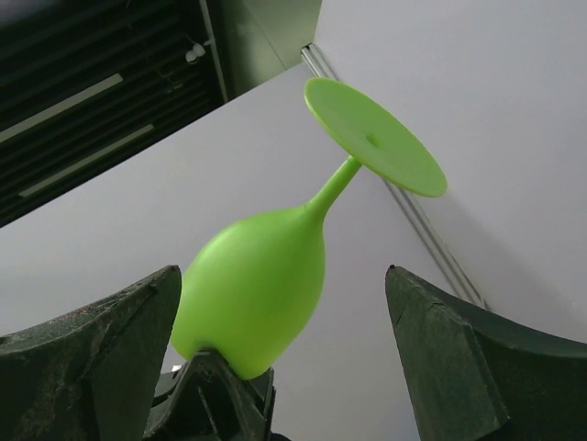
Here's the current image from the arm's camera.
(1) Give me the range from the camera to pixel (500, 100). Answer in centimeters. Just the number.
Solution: 45.2
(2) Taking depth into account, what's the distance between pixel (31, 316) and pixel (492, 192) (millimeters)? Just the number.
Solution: 927
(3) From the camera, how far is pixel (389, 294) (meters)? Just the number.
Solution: 0.147
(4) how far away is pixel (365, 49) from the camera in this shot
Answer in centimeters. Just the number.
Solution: 65.6
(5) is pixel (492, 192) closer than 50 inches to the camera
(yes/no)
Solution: yes
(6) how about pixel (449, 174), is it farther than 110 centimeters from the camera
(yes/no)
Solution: no
